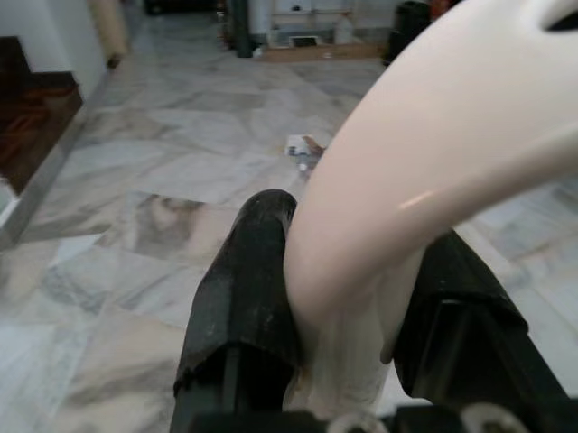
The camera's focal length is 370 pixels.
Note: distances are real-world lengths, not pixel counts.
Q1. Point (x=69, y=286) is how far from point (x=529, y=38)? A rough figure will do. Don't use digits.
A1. one hundred twenty-three centimetres

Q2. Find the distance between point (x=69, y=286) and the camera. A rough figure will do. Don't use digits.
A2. one hundred six centimetres

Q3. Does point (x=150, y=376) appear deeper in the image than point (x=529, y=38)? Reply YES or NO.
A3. YES

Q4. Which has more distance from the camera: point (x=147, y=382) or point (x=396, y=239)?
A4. point (x=147, y=382)

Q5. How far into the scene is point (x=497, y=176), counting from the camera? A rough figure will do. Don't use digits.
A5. six centimetres

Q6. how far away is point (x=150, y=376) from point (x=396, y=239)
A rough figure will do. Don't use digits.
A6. ninety-five centimetres

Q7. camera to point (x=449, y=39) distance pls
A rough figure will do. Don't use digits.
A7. seven centimetres

